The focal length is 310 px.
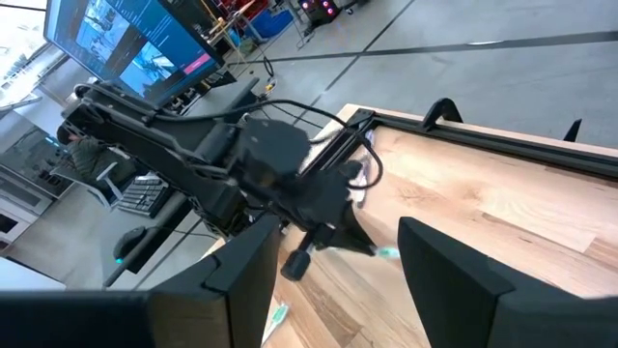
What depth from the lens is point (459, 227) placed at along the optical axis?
1.408ft

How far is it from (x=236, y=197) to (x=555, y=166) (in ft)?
1.64

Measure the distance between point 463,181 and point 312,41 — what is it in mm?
4572

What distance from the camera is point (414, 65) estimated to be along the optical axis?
2468 millimetres

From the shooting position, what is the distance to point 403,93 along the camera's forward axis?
2305 mm

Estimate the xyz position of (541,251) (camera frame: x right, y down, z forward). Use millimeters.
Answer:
(261, 86, 349)

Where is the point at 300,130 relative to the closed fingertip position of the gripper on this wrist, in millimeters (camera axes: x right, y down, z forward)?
(-20, -68, 239)

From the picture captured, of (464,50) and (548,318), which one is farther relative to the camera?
(464,50)

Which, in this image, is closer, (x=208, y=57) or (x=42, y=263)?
(x=208, y=57)

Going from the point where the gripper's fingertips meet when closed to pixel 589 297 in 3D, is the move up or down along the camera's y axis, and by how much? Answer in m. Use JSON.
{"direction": "down", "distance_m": 0.099}

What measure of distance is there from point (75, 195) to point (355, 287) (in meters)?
6.18

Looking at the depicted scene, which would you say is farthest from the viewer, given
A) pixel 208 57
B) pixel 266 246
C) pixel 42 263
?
pixel 42 263

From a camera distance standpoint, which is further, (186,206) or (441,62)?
(441,62)

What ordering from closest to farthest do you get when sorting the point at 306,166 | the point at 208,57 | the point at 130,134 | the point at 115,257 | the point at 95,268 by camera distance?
1. the point at 130,134
2. the point at 306,166
3. the point at 208,57
4. the point at 115,257
5. the point at 95,268

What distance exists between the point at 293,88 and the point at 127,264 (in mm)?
3163

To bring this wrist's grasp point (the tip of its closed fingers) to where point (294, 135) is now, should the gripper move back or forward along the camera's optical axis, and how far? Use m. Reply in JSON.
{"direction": "forward", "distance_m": 0.235}

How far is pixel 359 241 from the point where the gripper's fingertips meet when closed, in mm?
328

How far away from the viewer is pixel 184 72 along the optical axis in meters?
0.92

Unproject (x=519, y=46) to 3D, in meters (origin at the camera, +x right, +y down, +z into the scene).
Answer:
(1.283, -0.781, 1.892)

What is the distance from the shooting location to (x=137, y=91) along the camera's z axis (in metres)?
1.15

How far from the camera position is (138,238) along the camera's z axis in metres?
0.93

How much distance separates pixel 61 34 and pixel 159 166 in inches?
35.83

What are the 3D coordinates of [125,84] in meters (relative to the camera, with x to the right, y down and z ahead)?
(-0.681, -0.335, 1.152)

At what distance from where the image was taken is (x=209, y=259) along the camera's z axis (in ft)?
0.24

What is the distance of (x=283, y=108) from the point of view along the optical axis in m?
3.42

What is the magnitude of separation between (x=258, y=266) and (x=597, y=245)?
0.40 meters

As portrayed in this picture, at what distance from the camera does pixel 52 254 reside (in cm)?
445.7
